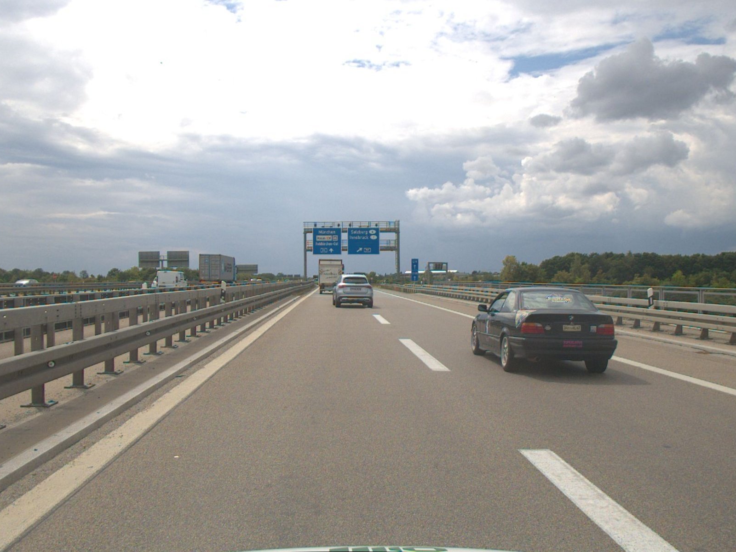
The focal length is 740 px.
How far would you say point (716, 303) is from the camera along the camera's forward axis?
1757 cm

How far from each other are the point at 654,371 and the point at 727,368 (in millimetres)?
1512

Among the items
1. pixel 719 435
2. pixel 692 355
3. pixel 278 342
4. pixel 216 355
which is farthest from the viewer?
pixel 278 342

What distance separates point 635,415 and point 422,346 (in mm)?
7805

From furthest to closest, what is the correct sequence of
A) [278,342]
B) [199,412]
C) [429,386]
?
1. [278,342]
2. [429,386]
3. [199,412]

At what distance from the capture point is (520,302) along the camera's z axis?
12.4 metres

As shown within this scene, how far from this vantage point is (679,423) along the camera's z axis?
787cm

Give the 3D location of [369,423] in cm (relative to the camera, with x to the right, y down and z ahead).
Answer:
(2, 145, 766)

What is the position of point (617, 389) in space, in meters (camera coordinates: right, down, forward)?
(3.39, 1.47, 10.19)

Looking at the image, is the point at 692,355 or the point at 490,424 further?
the point at 692,355

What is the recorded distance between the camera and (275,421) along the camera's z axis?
305 inches

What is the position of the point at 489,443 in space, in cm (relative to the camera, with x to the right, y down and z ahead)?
(112, 146, 687)

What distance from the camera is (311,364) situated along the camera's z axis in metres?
12.7

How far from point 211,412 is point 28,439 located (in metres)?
2.16

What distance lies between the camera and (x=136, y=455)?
6205 mm

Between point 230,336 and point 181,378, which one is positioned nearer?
point 181,378

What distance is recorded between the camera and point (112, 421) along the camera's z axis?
24.7 feet

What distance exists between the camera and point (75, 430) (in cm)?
678

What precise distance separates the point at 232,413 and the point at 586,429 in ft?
12.2

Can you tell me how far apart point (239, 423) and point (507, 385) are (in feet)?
14.7

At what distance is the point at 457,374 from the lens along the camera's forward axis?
11.6 meters

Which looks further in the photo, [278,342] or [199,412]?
[278,342]

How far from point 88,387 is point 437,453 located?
16.4 ft
